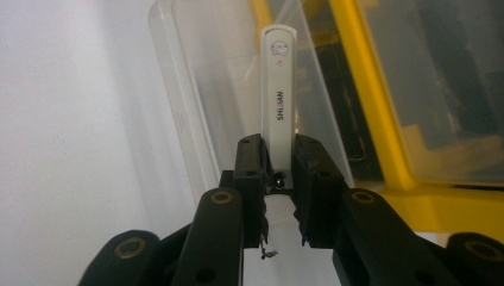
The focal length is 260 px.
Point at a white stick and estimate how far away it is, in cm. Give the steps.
Pixel: (279, 89)
Endpoints: (278, 24), (278, 171)
Apparent size = 171 - 24 = 147 px
True size ≈ 5.1 cm
Distance from the camera = focal length × true size / apparent size = 260 × 5.1 / 147 = 9.0 cm
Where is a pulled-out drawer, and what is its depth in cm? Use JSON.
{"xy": [196, 101], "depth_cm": 11.9}
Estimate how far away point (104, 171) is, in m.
0.20
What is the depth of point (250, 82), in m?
0.23
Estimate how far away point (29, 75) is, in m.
0.19
